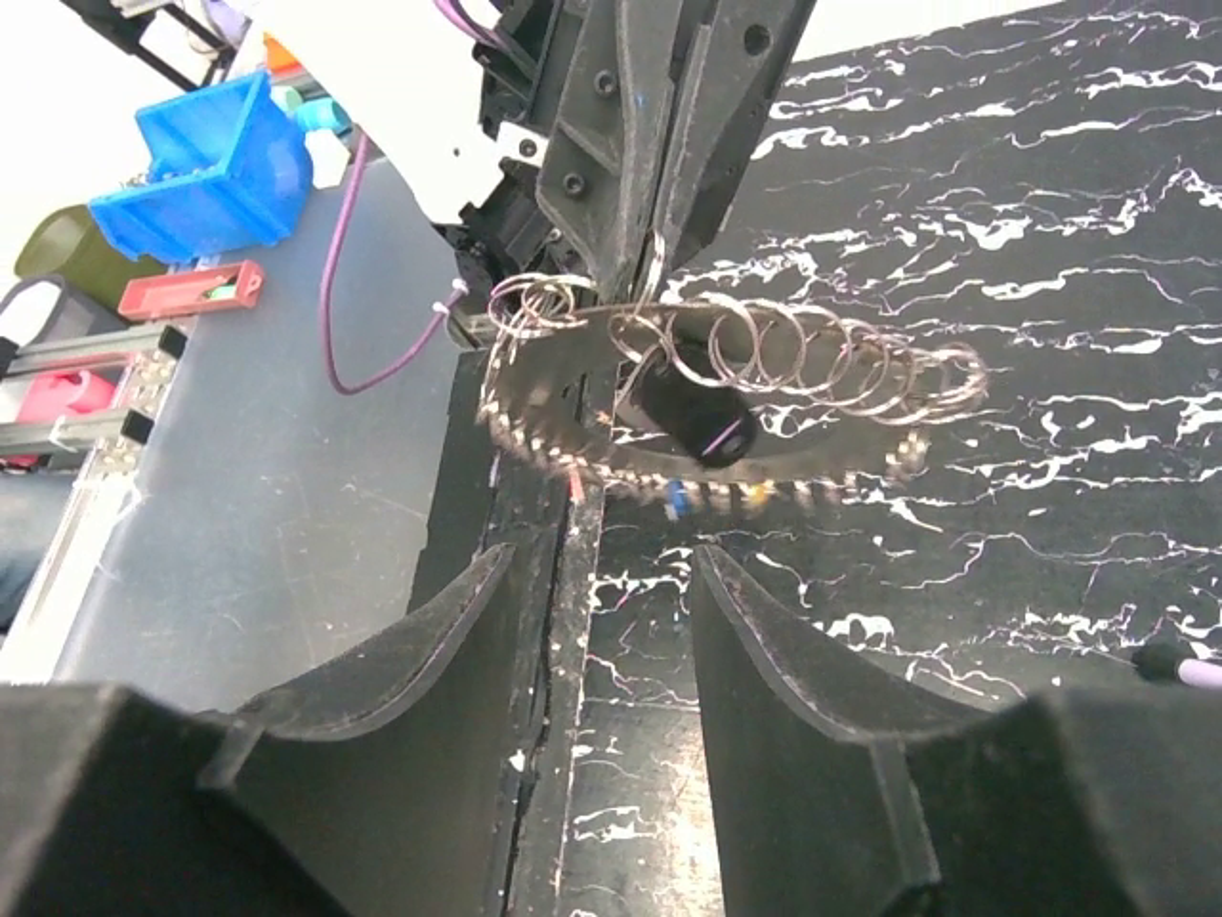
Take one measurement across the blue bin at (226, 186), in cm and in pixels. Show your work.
Physical size ~ 24.8 cm
Edge pixels: (90, 211), (304, 146)
Size in the image = sqrt((304 - 90)**2 + (211 - 146)**2) = 224 px
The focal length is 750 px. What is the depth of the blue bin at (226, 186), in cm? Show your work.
Depth = focal length * physical size / size in the image = 750 * 24.8 / 224 = 83.0 cm
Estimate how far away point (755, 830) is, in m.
0.09
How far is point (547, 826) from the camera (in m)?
0.48
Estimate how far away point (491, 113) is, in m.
0.36
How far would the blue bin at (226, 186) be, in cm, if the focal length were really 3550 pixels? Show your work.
Depth = focal length * physical size / size in the image = 3550 * 24.8 / 224 = 393.0 cm
